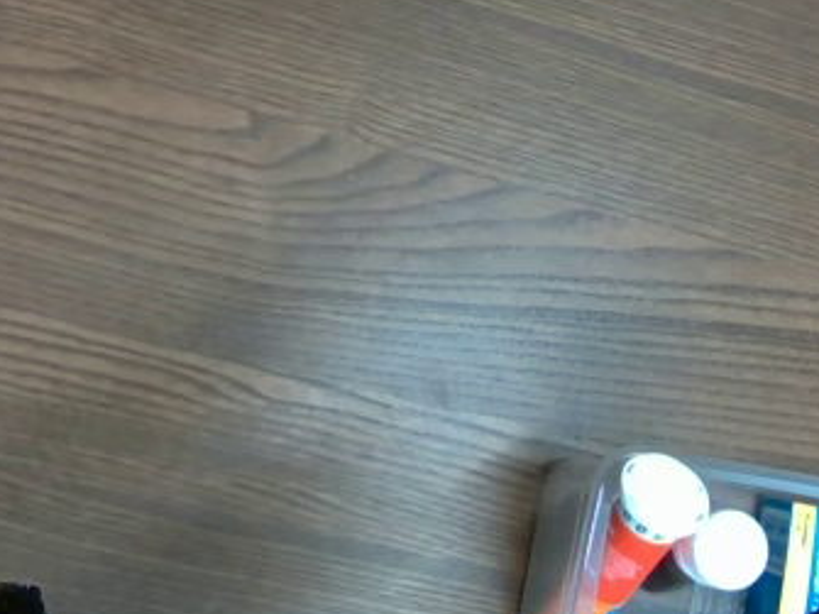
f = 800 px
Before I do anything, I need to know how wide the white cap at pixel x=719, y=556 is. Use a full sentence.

The width of the white cap at pixel x=719, y=556 is 3.3 cm.

